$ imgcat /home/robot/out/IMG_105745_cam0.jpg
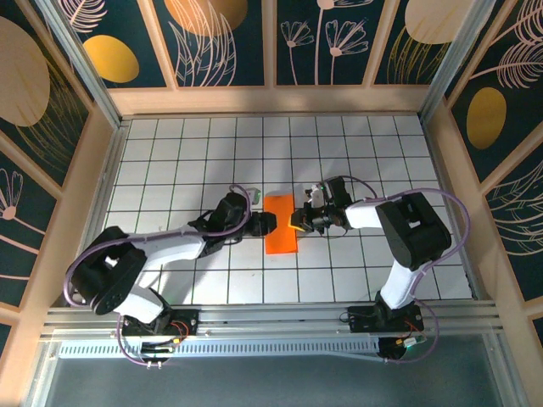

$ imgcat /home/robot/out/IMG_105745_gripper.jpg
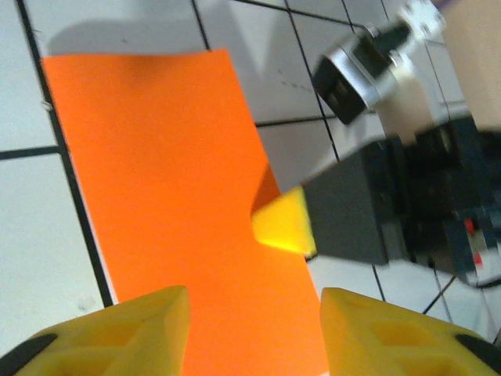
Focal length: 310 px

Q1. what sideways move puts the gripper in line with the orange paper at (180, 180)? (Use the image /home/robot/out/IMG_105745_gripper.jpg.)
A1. That's 1.5 in to the left.

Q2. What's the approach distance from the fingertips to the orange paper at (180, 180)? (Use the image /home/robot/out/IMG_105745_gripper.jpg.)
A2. That'd be 3.3 in.

